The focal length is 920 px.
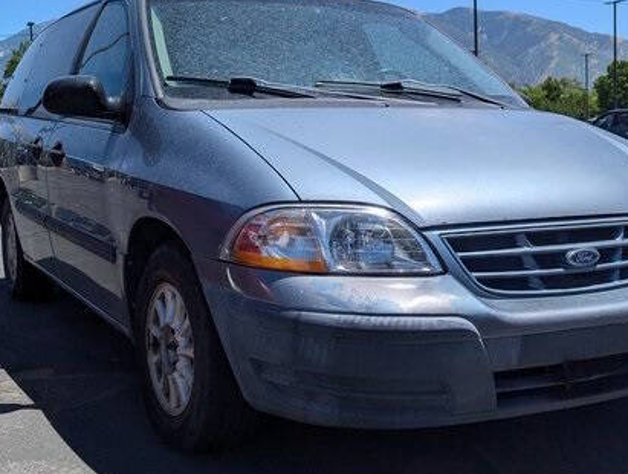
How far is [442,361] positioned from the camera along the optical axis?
107 inches

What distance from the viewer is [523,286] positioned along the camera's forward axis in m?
2.86

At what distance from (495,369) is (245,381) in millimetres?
795

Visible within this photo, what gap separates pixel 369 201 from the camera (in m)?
2.86

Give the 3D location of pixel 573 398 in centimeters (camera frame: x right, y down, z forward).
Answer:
(85, 53, 296)

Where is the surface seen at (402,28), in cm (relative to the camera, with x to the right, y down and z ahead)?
(46, -107, 468)

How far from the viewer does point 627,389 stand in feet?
10.1

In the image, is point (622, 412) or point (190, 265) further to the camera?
point (622, 412)

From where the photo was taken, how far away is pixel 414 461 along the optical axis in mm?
3402

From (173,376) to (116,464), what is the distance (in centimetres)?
38

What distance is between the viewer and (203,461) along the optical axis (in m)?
3.38

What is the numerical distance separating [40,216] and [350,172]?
8.96 ft

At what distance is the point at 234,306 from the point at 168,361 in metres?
0.69

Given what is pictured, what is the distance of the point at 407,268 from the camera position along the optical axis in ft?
9.15

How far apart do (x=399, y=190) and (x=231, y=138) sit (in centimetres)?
65

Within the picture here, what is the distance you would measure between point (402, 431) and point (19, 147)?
124 inches

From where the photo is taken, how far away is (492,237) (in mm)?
2858

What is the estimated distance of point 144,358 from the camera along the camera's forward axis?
365 cm

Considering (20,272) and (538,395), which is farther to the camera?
(20,272)

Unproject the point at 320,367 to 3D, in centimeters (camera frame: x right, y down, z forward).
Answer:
(2, 39, 273)

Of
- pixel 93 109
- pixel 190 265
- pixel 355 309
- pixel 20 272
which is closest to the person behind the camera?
pixel 355 309

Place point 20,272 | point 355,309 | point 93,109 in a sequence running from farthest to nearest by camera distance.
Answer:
point 20,272 > point 93,109 > point 355,309

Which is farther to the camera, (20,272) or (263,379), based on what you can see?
(20,272)
